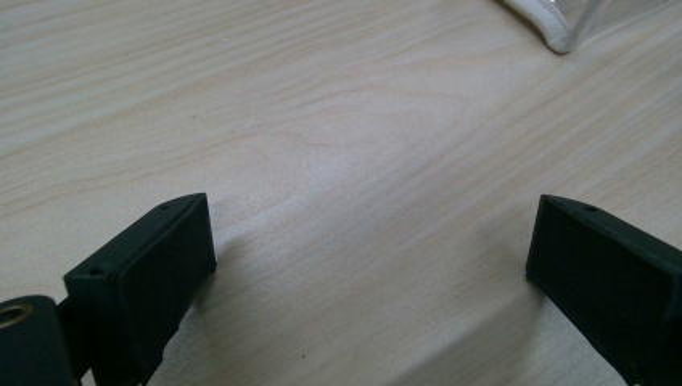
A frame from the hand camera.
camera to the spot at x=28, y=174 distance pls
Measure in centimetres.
Somewhere near 10.9 cm.
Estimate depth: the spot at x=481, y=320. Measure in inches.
I'd estimate 3.6 in.
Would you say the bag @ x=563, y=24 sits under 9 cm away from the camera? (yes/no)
No
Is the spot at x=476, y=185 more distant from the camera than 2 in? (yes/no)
Yes
